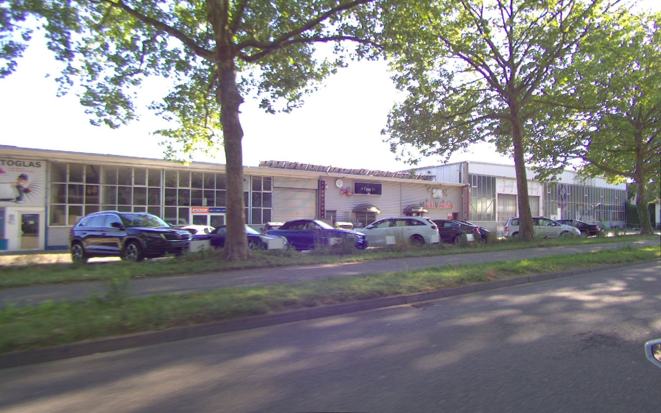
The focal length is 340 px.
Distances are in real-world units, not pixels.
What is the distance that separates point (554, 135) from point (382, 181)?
13.8m

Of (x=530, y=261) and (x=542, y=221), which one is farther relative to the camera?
(x=542, y=221)

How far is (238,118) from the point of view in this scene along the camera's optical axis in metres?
9.21

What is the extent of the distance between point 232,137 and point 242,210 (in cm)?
191

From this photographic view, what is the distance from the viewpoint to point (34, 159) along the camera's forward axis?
18465mm

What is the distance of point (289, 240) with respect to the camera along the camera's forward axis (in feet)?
36.8

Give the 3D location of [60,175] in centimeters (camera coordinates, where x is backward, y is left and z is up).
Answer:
(-2200, 1768, 212)

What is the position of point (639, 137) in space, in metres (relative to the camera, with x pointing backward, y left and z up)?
(-28.26, -25.51, 5.77)

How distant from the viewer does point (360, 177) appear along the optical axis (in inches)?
1161

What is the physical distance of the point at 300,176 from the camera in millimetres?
26602

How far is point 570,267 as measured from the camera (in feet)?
31.2

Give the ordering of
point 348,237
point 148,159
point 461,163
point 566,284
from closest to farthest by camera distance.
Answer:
point 566,284, point 348,237, point 148,159, point 461,163

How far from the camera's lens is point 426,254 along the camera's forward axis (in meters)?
10.5

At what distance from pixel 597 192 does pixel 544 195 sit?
15.3 metres

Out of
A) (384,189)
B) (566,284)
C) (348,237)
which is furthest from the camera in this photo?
(384,189)

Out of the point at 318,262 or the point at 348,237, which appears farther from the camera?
the point at 348,237

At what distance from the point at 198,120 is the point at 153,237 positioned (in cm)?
650

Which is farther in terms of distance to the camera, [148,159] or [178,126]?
[148,159]

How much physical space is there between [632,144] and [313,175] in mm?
23339

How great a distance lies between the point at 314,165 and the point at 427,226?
50.0ft

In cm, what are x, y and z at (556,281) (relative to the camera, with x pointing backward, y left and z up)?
(-754, -498, -155)

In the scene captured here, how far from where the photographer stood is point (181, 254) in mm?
8782

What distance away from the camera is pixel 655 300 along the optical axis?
18.8ft
